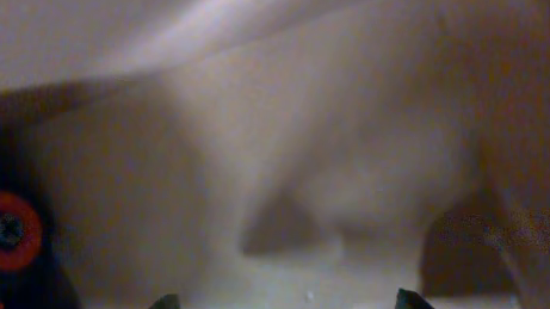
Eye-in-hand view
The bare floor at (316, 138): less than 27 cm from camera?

yep

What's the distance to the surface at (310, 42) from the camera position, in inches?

approx. 4.3 in

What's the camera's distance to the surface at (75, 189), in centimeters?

approx. 12.4 cm

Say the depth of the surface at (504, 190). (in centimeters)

approx. 10.3 cm

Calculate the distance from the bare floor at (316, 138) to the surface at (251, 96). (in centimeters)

approx. 2.3 cm

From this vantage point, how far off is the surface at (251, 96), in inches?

approx. 4.4 in

